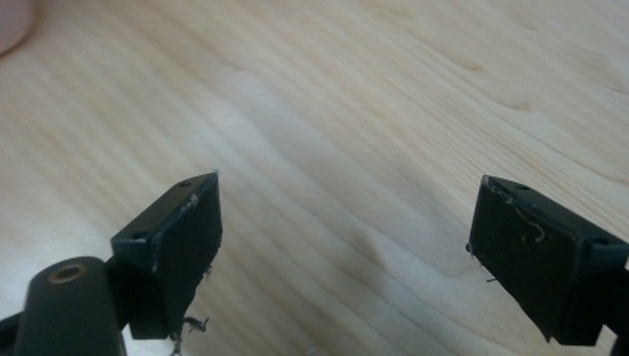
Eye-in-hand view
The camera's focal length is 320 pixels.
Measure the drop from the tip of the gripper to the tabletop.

1.9 cm

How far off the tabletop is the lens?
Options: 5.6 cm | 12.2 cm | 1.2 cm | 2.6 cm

12.2 cm

